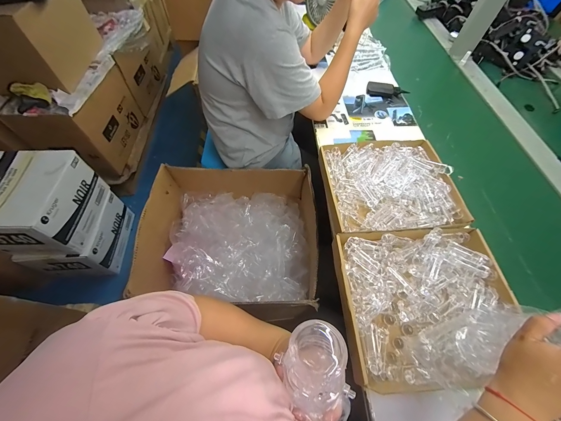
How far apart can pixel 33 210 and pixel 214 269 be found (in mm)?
774

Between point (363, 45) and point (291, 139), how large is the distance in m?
0.442

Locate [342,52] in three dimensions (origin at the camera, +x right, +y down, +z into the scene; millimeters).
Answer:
(173, -442, 681)

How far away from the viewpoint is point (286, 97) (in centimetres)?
68.2

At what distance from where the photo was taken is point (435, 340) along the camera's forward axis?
0.442m

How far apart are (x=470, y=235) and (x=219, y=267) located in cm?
64.4

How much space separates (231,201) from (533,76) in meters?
1.278

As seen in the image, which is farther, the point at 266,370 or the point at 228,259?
the point at 228,259

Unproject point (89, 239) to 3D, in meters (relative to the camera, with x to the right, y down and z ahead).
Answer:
(-0.869, 0.132, 1.103)

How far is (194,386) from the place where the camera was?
0.794 feet

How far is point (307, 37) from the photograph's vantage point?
866 mm

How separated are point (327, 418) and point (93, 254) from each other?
1.232m

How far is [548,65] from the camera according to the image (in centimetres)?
94.7

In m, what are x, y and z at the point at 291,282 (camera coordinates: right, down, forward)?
(0.039, 0.245, 0.832)

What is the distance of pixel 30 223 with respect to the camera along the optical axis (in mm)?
881

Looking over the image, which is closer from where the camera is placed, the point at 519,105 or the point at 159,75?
the point at 519,105

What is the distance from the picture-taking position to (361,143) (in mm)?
670

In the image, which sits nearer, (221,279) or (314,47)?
(221,279)

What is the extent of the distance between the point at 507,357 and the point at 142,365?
1.374 feet

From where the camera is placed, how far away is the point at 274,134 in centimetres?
86.7

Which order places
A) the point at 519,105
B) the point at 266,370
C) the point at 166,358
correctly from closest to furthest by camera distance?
the point at 166,358
the point at 266,370
the point at 519,105

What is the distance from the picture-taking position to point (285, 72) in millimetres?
626

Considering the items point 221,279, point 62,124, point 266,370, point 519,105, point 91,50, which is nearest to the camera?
point 266,370
